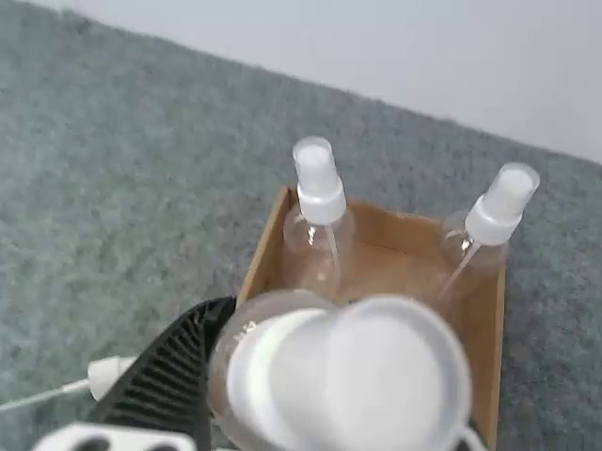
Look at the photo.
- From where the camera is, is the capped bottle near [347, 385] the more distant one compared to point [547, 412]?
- no
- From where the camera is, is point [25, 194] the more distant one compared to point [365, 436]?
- yes
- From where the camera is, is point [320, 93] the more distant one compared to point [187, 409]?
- yes
